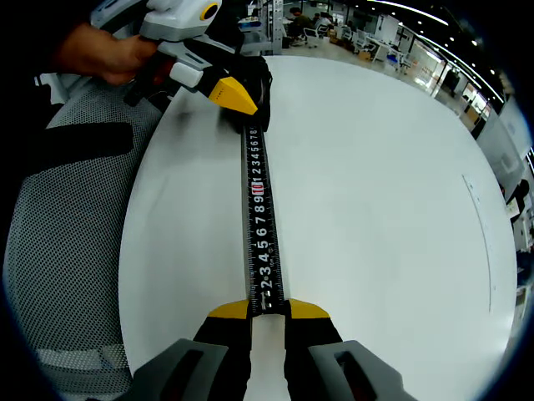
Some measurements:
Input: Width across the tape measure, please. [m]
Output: 0.021 meters
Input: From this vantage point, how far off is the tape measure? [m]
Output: 0.107 meters
